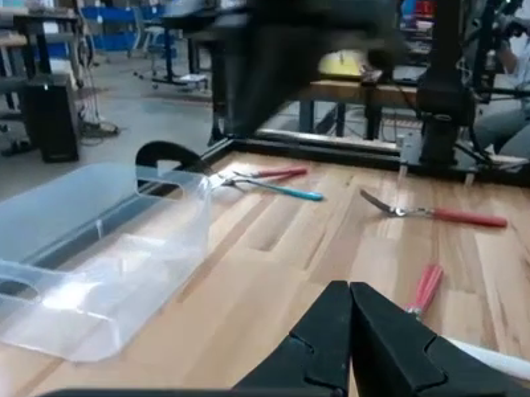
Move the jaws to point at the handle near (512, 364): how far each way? Right 5.4 inches, down 5.9 inches.
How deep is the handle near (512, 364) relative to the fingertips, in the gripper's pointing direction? 6.6 inches.
